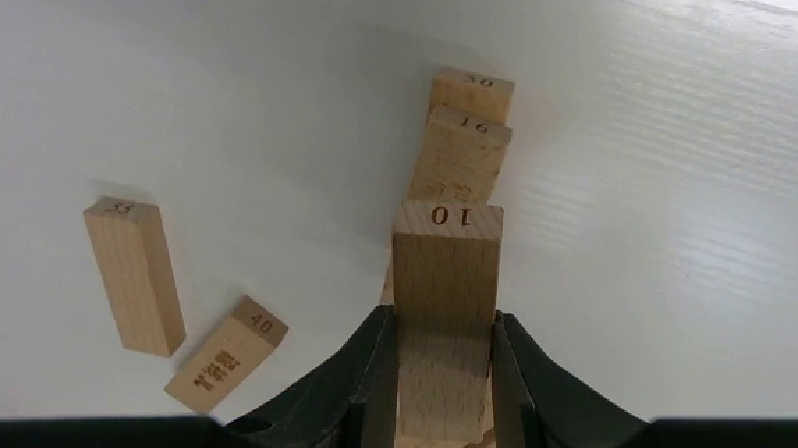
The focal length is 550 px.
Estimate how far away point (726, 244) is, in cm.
19.0
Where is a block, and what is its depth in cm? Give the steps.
Location: (126, 227)
Opposite edges: (103, 284), (171, 267)
Apparent size = sqrt((171 - 103)^2 + (284 - 267)^2) = 70 px
Physical size: about 3.0 cm
Distance = focal length * physical size / apparent size = 550 * 3.0 / 70 = 23.6 cm
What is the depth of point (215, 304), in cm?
25.0
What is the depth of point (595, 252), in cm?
20.1
